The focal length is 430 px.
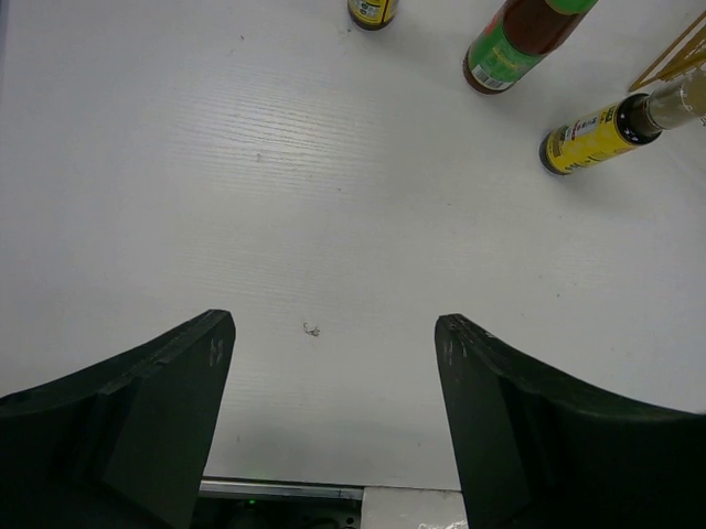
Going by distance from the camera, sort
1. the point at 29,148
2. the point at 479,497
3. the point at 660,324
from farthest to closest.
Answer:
the point at 660,324 > the point at 29,148 > the point at 479,497

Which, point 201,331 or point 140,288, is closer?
point 201,331

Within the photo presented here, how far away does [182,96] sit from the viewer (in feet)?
1.23

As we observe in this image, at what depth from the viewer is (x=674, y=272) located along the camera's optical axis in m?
0.42

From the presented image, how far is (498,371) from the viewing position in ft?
0.31

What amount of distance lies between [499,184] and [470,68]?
0.10 meters

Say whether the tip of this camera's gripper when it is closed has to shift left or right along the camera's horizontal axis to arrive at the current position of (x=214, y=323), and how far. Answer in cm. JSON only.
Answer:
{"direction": "left", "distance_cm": 3.4}

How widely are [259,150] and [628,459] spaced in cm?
37.0

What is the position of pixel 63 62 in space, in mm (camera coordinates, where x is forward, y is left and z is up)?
(364, 244, 179)

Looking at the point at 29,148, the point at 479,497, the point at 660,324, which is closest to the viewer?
the point at 479,497

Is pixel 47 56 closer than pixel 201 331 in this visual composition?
No

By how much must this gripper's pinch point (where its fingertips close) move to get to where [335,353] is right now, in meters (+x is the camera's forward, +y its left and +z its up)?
(0.239, 0.006, -0.056)

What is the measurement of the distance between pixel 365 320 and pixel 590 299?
0.715ft

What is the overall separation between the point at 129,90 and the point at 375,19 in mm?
220

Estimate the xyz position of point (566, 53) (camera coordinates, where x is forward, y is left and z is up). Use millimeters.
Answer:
(404, -206, 207)

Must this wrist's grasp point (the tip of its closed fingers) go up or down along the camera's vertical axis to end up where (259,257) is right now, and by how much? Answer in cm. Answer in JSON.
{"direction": "up", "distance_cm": 3.0}

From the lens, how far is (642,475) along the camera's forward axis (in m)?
0.05

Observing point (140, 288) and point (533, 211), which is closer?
point (140, 288)

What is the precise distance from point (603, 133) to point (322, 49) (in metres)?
0.24

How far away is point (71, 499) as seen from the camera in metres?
0.07

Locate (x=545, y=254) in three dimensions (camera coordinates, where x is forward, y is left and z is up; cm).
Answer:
(40.5, -18.5, 1.7)

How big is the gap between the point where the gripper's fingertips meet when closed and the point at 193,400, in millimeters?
54

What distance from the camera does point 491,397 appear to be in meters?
0.10

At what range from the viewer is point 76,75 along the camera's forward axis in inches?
14.38

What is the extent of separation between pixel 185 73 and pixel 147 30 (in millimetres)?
49

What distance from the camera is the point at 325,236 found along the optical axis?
0.39 meters

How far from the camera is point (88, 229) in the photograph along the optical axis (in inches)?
14.47
